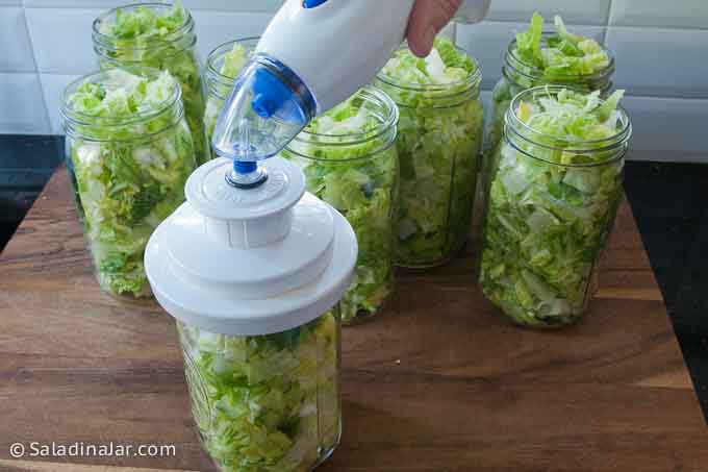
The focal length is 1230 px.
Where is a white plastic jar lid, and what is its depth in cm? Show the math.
Location: (251, 253)
Endpoints: (145, 262), (355, 245)
Apparent size = sqrt((355 - 145)**2 + (262 - 245)**2) = 211 px
True size ~ 12.2 cm
Distance = focal length * true size / apparent size = 1230 * 12.2 / 211 = 71.1 cm
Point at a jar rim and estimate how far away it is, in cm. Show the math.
Location: (587, 144)
Endpoints: (504, 117), (626, 148)
Apparent size = sqrt((626 - 504)**2 + (148 - 117)**2) = 126 px
True size ~ 8.4 cm
Distance = focal length * true size / apparent size = 1230 * 8.4 / 126 = 82.0 cm
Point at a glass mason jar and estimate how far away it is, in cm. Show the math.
Location: (548, 217)
Endpoints: (529, 325), (564, 88)
Apparent size = sqrt((564 - 529)**2 + (325 - 88)**2) = 240 px
True size ~ 16.7 cm
Distance = focal length * true size / apparent size = 1230 * 16.7 / 240 = 85.6 cm
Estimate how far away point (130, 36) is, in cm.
93.7
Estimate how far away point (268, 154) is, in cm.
73.2
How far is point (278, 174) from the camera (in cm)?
72.8
